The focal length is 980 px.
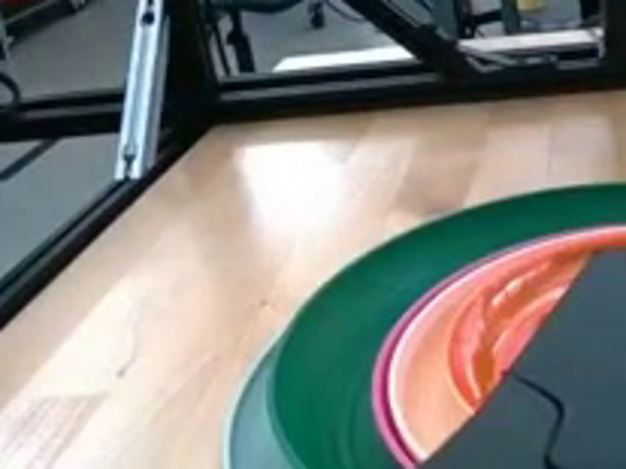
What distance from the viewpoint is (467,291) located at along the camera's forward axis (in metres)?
0.405

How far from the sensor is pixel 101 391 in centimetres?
48.1

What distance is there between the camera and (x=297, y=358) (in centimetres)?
39.3

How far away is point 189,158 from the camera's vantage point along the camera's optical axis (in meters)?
0.755

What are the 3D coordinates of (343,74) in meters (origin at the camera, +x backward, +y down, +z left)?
(-0.833, -0.135, -0.028)

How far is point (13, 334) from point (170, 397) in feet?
0.431

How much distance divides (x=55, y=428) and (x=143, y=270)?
0.144 meters

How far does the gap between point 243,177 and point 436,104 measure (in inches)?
6.67

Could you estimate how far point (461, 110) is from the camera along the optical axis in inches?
29.07

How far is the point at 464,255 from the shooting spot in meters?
0.457

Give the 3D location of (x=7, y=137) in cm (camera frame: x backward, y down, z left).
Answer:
(-91.1, -8.5, 25.2)

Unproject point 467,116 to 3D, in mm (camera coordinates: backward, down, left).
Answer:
(-722, -87, -115)

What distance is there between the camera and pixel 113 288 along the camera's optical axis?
1.904 ft

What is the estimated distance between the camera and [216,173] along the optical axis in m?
0.716

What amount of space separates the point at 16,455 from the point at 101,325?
0.335 ft

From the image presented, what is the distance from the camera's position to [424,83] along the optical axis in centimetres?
77.3
